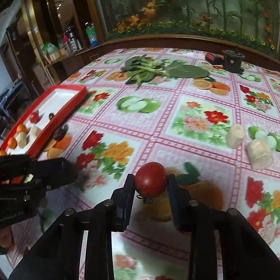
The difference in camera distance, the red cherry tomato at x=151, y=182 minus the point at x=108, y=210, is 3.0 cm.
The point at x=156, y=194 sits deeper in the scene than the point at x=80, y=225, by 3.8 cm.
In this image, the point at x=216, y=83 is behind the point at x=168, y=254 by roughly 15.4 cm.
When the point at x=122, y=106 and the point at x=60, y=200 are compared by camera distance, the farther is the point at x=122, y=106.
